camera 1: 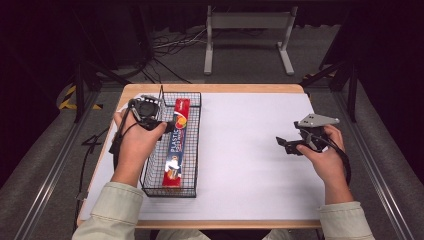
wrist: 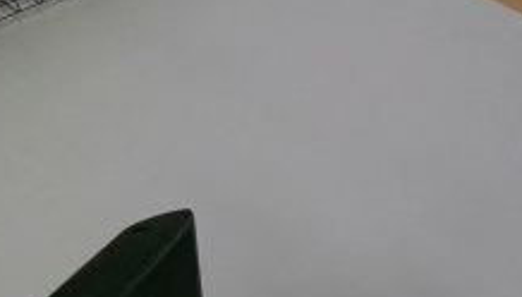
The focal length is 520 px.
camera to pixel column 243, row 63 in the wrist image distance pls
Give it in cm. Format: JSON {"estimate_cm": 30.3}
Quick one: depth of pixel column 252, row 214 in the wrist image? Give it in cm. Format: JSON {"estimate_cm": 23.4}
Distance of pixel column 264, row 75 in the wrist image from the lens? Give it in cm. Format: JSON {"estimate_cm": 29.6}
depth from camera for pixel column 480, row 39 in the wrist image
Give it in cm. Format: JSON {"estimate_cm": 31.7}
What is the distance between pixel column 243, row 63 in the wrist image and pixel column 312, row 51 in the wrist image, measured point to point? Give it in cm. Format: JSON {"estimate_cm": 4.1}
